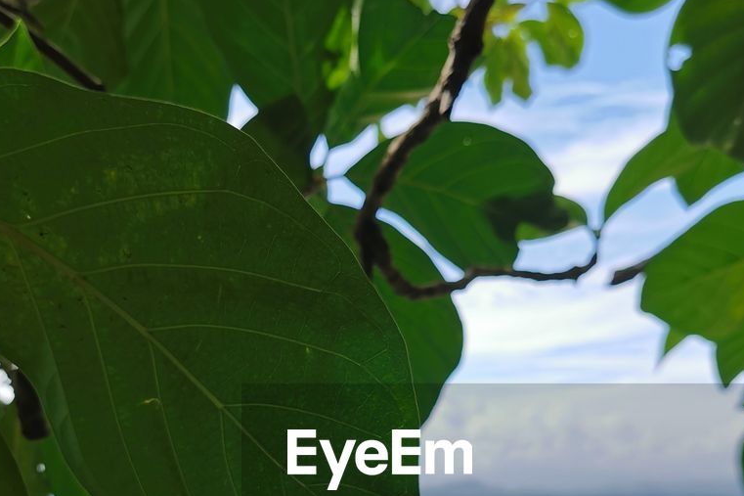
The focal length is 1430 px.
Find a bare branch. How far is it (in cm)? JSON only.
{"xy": [479, 272], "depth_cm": 80.7}
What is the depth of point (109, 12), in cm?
94.1
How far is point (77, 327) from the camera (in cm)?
53.8
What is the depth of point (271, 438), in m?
0.546
